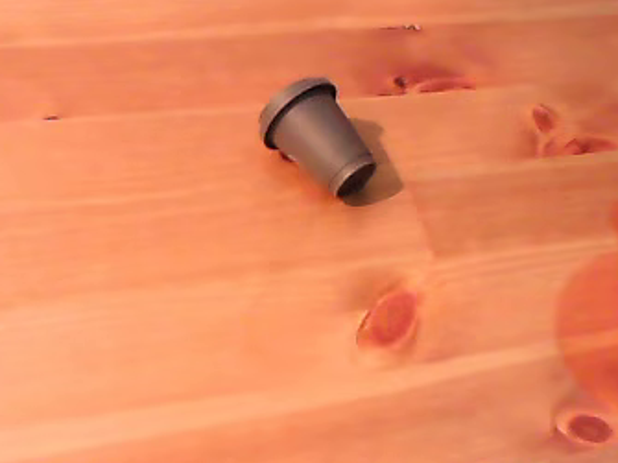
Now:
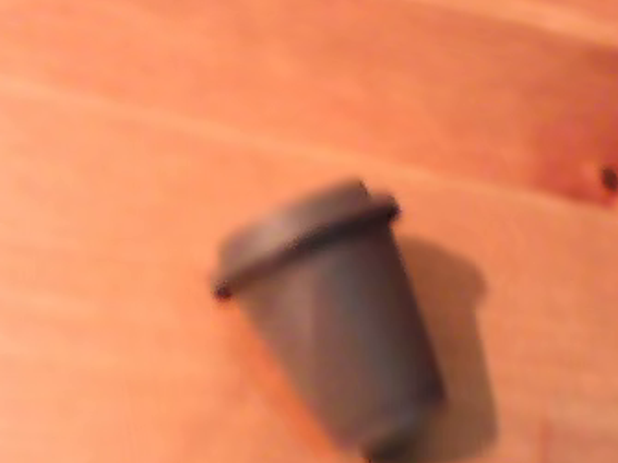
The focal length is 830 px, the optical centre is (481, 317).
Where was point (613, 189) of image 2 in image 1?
[402, 86]
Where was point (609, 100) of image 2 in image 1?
[385, 49]
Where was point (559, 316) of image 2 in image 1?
[398, 141]
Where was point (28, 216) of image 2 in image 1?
[138, 165]
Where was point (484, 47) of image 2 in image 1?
[314, 43]
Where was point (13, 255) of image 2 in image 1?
[139, 181]
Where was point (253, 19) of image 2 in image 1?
[198, 62]
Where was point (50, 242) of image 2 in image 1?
[153, 172]
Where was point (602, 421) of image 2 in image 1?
[434, 174]
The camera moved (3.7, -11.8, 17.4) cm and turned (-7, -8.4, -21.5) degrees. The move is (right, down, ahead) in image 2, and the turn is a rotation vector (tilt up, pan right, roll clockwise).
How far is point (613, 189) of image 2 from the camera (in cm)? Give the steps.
Same point in image 1: (402, 86)
Lens distortion: small
Corrected for the turn = (402, 86) rotated by (7, 8.4, 21.5) degrees = (635, -17)
Disparity in y = -17 − 189 = -206 px
Pixels from centre = -17 − 317 = -334 px
Depth = (focal length × move down − pixels from centre × move ahead) ÷ disparity = (830 × (-11.8) − (-334) × 17.4) ÷ (-206) = (-9794 − (-5811.6)) ÷ (-206) = -3982.4 ÷ (-206) = 19.3 cm
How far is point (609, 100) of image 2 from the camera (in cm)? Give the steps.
Same point in image 1: (385, 49)
Lens distortion: small
Corrected for the turn = (385, 49) rotated by (7, 8.4, 21.5) degrees = (633, -62)
Disparity in y = -62 − 100 = -162 px
Pixels from centre = -62 − 317 = -379 px
Depth = (focal length × move down − pixels from centre × move ahead) ÷ disparity = (830 × (-11.8) − (-379) × 17.4) ÷ (-162) = (-9794 − (-6594.6)) ÷ (-162) = -3199.4 ÷ (-162) = 19.7 cm
